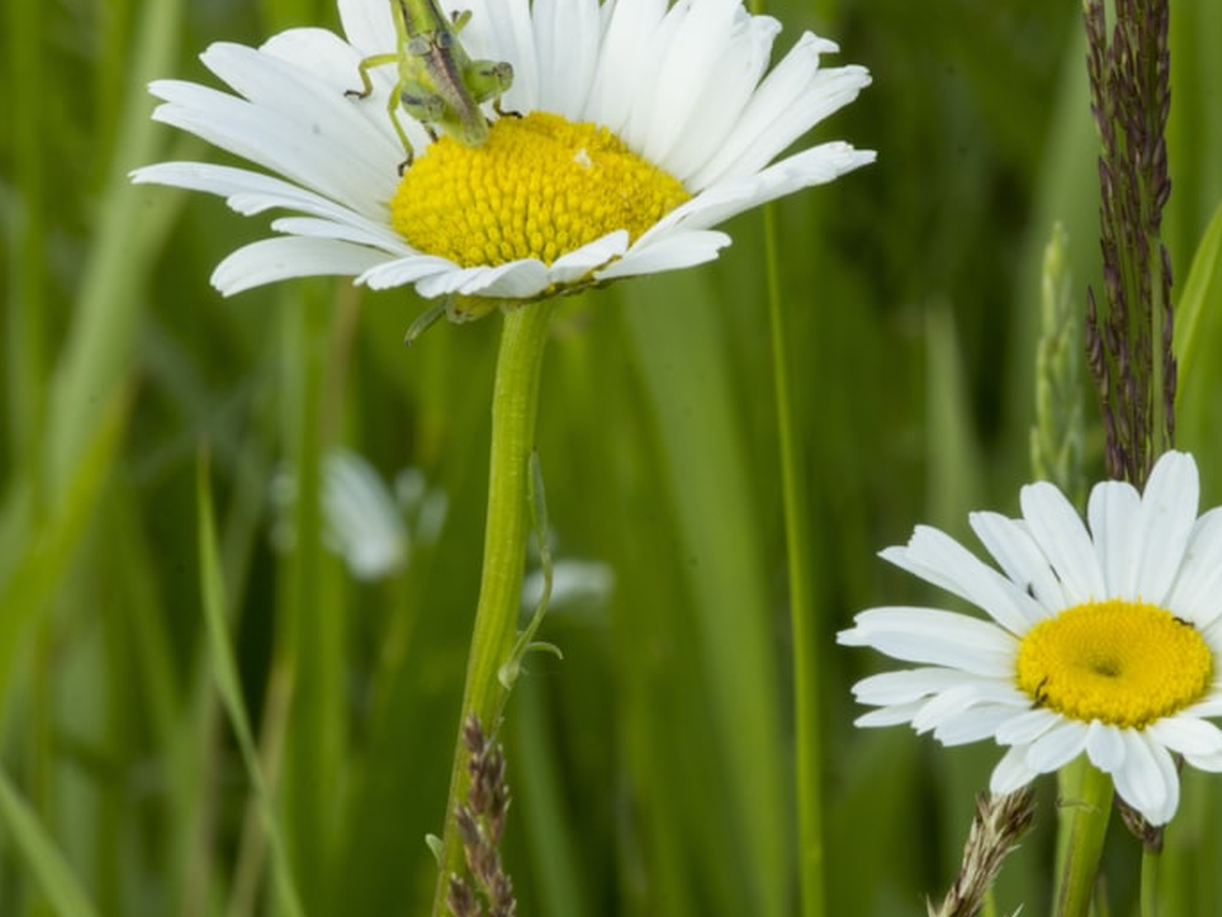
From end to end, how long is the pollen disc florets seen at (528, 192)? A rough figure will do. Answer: 2 centimeters
